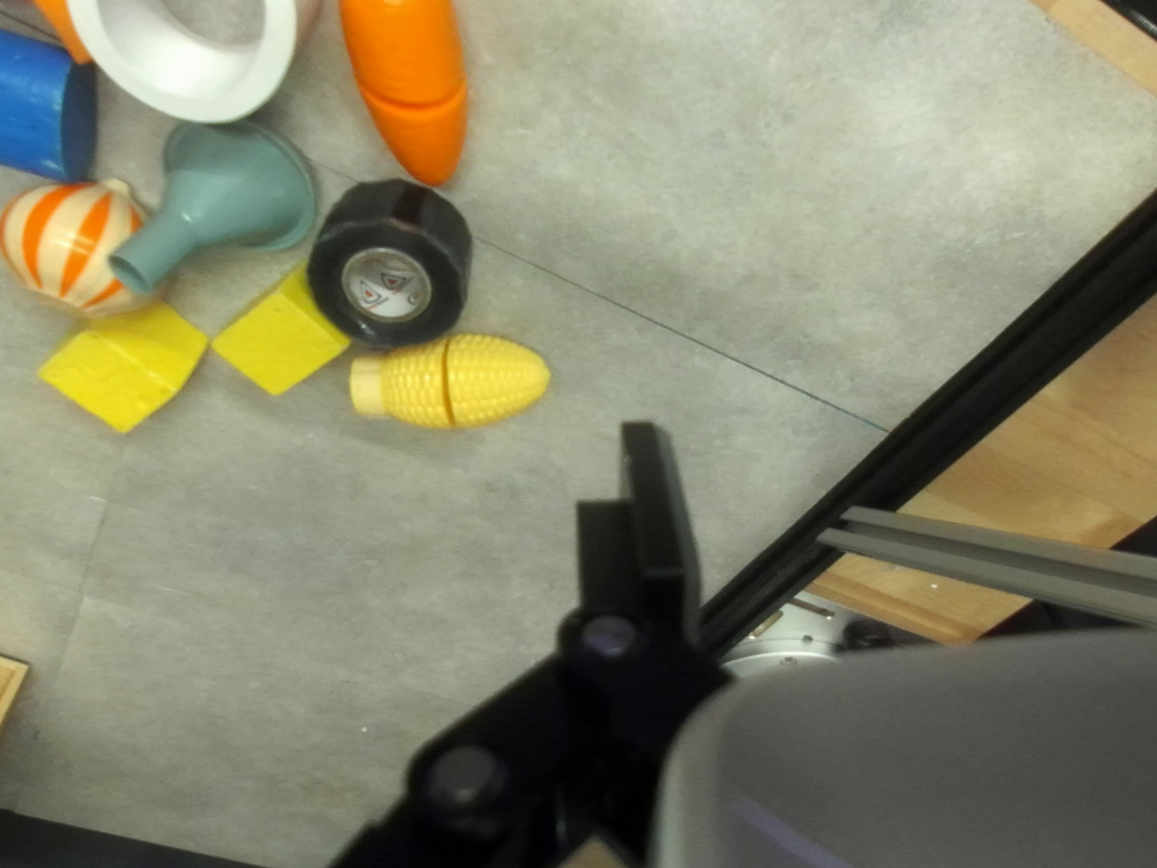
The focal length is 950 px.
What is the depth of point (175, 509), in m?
0.464
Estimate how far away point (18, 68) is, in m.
0.288
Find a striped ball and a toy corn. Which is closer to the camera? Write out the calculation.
Striped ball: at (73, 243), depth ≈ 30.9 cm
Toy corn: at (449, 380), depth ≈ 36.2 cm
Comparison: 30.9 < 36.2
Closer: striped ball
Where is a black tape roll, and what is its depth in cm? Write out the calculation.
Location: (391, 263)
Edges: (314, 242), (467, 283)
Size in the image = √((467 - 314)² + (283 - 242)²) = 158 px
Real size ≈ 5.4 cm
Depth = focal length × real size / size in the image = 950 × 5.4 / 158 = 32.5 cm
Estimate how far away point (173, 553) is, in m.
0.488
